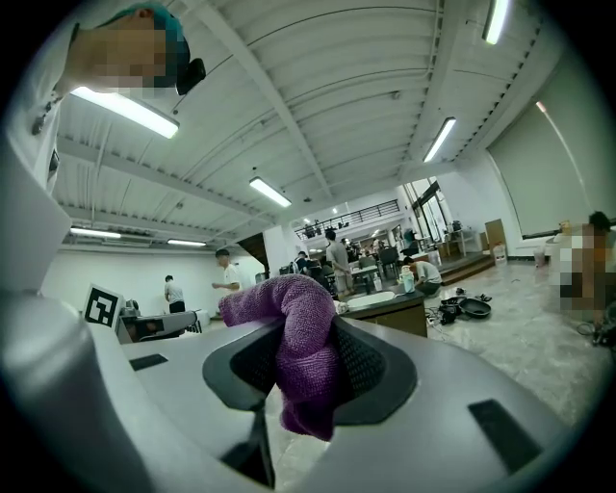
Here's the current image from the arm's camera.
Estimate the true distance between the point at (239, 344) and the cloth at (290, 323).
3.6 cm
From where this photo was taken, how far away is the cloth at (290, 323)?
9.2 cm
How far back from the lens is the point at (266, 204)?
343.1 cm
